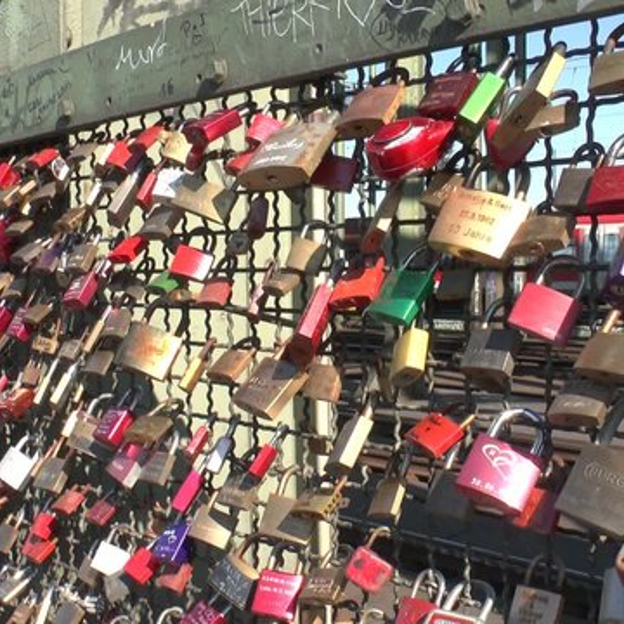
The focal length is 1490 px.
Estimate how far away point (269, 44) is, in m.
0.972
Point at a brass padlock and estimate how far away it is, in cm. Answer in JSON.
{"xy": [621, 351], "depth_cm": 75.0}
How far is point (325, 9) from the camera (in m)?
0.923
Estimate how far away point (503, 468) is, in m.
0.780
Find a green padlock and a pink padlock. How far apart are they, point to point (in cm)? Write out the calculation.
Green padlock: pixel (484, 99), depth: about 82.8 cm
Pink padlock: pixel (505, 465), depth: about 78.1 cm
Gap across the image: about 19.9 cm
Depth gap = 82.8 - 78.1 = 4.7 cm
Total distance = sqrt(gap across the image^2 + depth gap^2) = sqrt(19.9^2 + 4.7^2) = 20.4 cm
